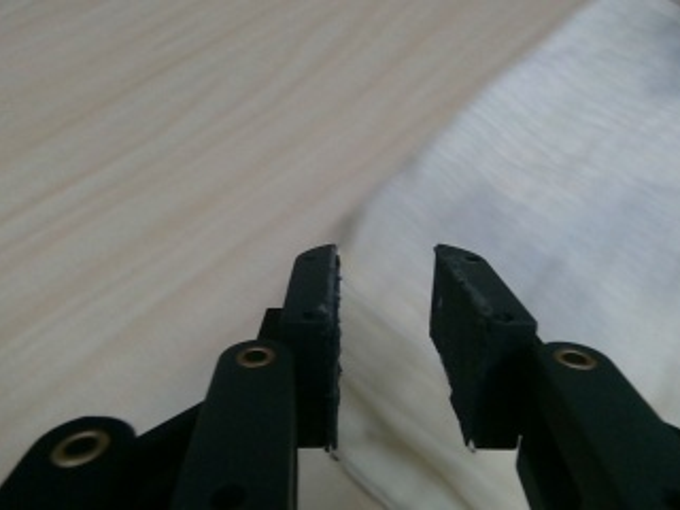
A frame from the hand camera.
Q1. From the point at (194, 196), how far is the point at (219, 45) (millimetres)? Leave out the unit.
A1. 105

Q2. How far is it from the point at (149, 145) over to the point at (164, 209) (millimetres)? Leave out the unit.
A2. 40

Q3. What's the distance from my viewpoint to the point at (468, 156) (millimetres)? Leave out the unit.
A3. 207

Q4. How far away from the viewer does the point at (219, 45) sit (millimetres)? Leave out the unit.
A4. 254

